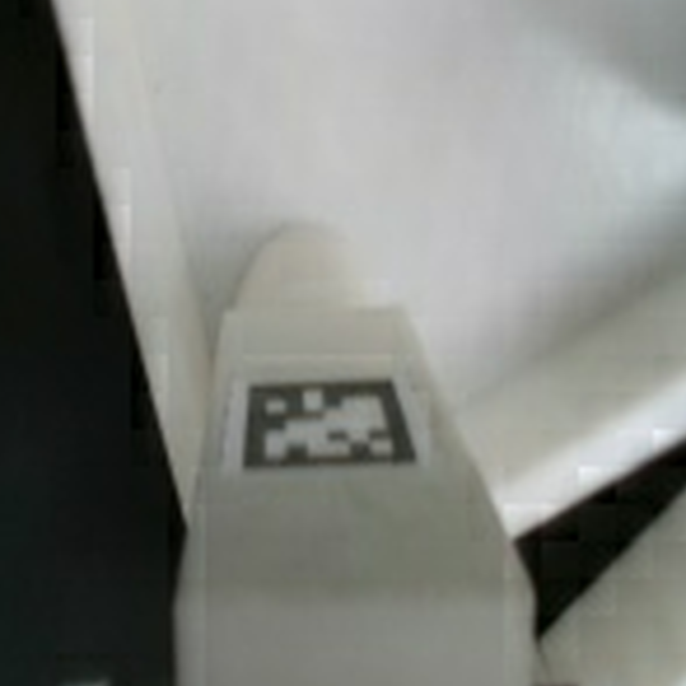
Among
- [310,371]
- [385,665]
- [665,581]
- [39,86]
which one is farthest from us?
[665,581]

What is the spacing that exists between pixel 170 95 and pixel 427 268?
0.057 metres

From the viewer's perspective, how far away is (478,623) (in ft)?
0.223

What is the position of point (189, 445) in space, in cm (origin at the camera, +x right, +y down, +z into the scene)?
(-2.8, 1.1, 13.4)

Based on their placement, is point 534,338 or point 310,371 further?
point 534,338

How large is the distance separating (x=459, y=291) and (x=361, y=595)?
0.098 meters

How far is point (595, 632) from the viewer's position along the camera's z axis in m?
0.174

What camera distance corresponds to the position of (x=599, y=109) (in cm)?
15.7

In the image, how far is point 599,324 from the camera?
6.46 inches

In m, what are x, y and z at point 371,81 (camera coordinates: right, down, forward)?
(0.006, -0.030, 0.151)

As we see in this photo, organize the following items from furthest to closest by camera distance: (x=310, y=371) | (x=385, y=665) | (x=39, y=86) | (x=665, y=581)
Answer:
(x=665, y=581) → (x=39, y=86) → (x=310, y=371) → (x=385, y=665)

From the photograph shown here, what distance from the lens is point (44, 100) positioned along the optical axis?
14.7 centimetres

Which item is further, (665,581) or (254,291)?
(665,581)

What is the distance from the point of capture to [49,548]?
16.5 cm

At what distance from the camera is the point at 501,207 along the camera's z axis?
15.8 centimetres

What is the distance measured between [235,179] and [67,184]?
35mm

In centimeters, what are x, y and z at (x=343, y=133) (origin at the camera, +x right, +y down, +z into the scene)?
(0.0, -2.4, 15.3)

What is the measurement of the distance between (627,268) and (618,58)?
25 mm

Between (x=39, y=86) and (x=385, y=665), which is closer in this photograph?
(x=385, y=665)

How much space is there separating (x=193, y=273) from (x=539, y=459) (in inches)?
2.89

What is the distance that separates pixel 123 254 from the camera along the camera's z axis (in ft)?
0.415

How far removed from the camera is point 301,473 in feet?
0.264

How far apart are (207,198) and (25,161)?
38 millimetres
